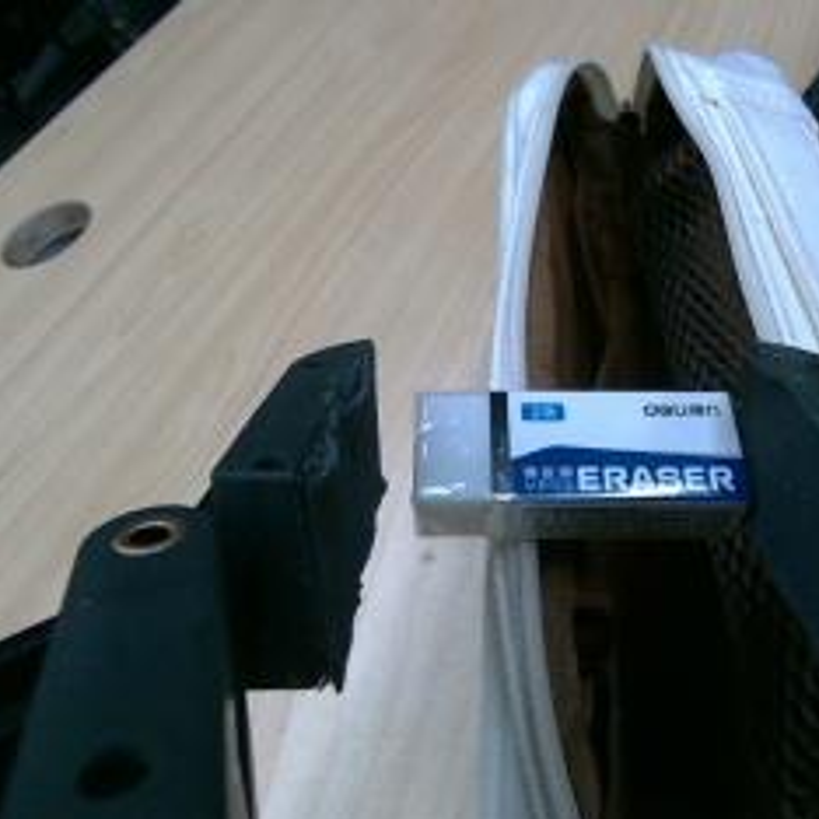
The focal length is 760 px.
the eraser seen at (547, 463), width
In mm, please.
20 mm or so.
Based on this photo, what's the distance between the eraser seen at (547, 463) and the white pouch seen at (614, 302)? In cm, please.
I'd say 9 cm.
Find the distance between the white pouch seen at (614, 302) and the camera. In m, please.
Estimated at 0.18 m.
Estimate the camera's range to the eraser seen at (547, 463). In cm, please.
Approximately 10 cm.
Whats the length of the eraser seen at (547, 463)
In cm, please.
That's around 4 cm.
